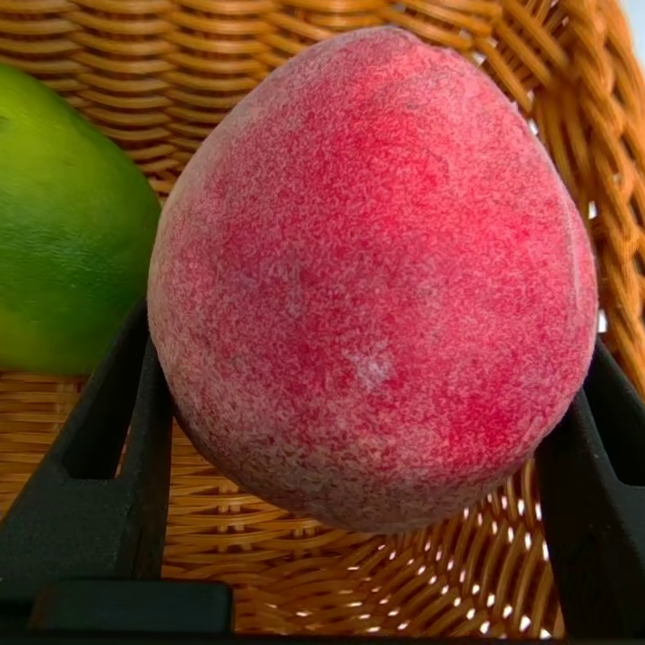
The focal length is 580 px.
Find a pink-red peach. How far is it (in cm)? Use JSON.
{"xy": [374, 316], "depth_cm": 7.2}
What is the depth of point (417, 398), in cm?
7.3
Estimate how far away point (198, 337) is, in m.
0.082
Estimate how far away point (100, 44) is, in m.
0.143
